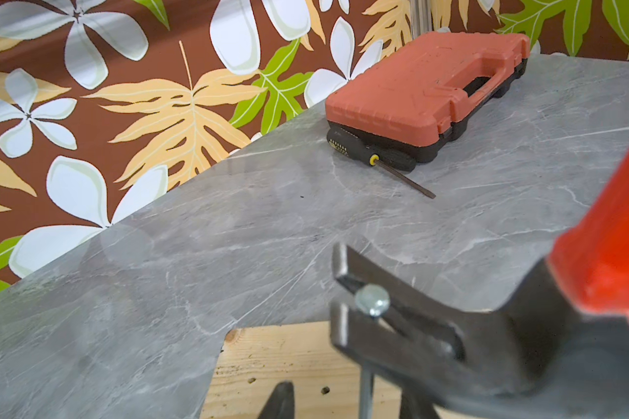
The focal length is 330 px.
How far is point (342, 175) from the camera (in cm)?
44.3
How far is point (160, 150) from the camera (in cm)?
51.3
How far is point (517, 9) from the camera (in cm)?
62.2
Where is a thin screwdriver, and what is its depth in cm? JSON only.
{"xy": [391, 167], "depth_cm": 42.3}
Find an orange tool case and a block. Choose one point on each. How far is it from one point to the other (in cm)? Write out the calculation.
Orange tool case: pixel (426, 89), depth: about 42.9 cm
Block: pixel (284, 362), depth: about 22.6 cm
Gap in the image plane: about 28.5 cm
Depth gap = 42.9 - 22.6 = 20.3 cm
Total distance = sqrt(gap in the image plane^2 + depth gap^2) = sqrt(28.5^2 + 20.3^2) = 35.0 cm
